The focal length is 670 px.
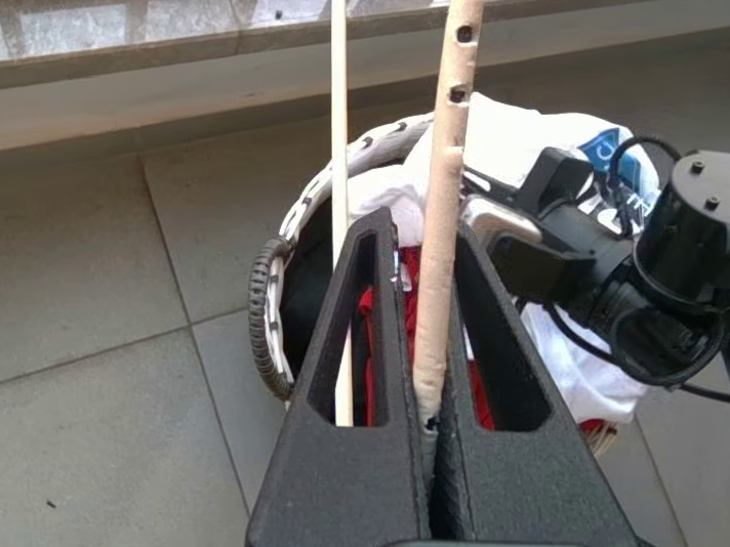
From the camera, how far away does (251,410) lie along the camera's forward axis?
85.7 cm

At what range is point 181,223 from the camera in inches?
34.67

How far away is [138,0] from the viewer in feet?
2.085

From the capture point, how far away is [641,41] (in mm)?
1153

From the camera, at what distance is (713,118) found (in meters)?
1.301

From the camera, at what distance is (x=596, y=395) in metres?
0.548

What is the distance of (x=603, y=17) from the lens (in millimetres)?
973

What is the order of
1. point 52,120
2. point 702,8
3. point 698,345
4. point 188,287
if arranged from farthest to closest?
1. point 702,8
2. point 188,287
3. point 52,120
4. point 698,345

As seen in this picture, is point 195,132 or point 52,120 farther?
point 195,132

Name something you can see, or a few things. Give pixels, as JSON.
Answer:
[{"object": "hanger", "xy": [451, 86]}]

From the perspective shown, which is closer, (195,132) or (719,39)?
(195,132)

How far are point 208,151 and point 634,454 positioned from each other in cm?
79.7

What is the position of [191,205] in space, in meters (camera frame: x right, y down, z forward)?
(-0.235, -0.092, 0.889)

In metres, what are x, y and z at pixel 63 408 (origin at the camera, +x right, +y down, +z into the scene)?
(-0.359, 0.160, 0.783)

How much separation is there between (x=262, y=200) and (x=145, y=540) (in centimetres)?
45.5

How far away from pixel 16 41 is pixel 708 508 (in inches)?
45.65

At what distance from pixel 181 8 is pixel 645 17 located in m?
0.736

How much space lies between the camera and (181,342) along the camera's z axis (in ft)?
2.778
